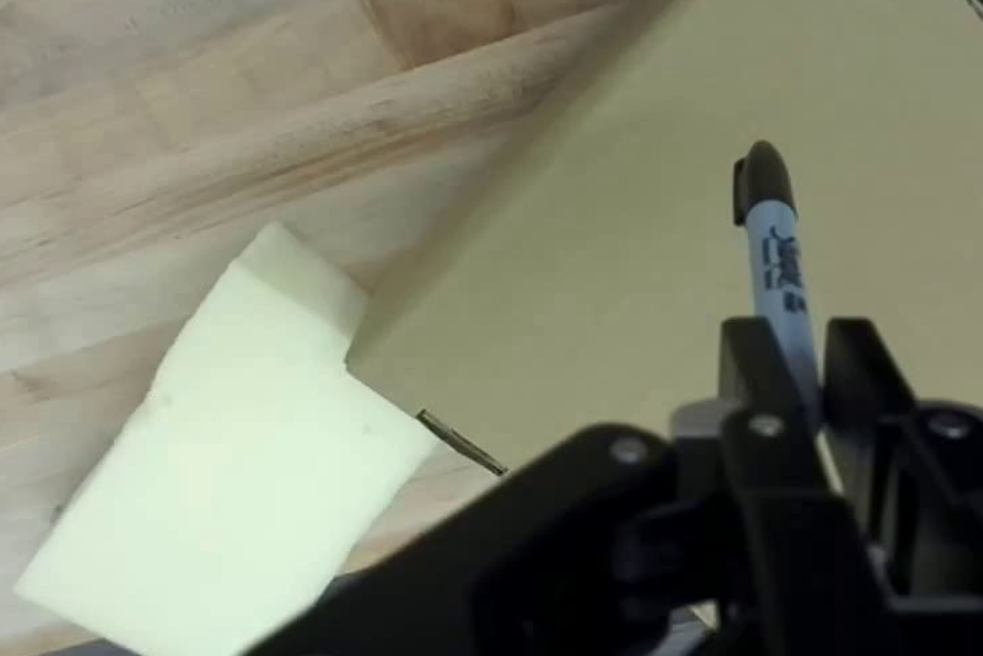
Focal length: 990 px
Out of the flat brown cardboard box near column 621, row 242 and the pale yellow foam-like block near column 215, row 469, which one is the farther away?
the pale yellow foam-like block
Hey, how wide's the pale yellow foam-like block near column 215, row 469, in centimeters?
around 13.0 cm
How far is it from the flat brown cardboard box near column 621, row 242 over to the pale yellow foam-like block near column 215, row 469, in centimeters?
around 25.0 cm
